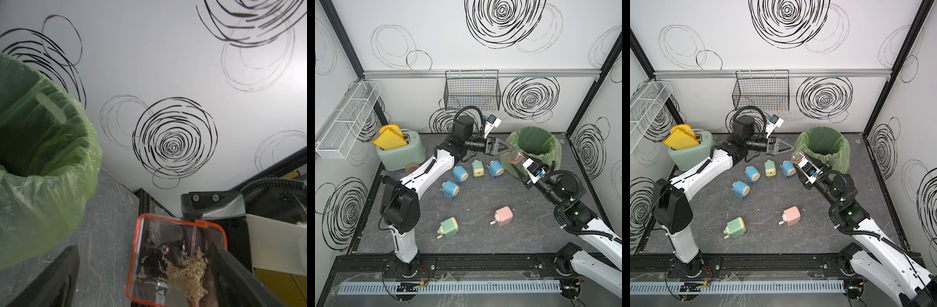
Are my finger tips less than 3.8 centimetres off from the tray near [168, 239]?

Yes

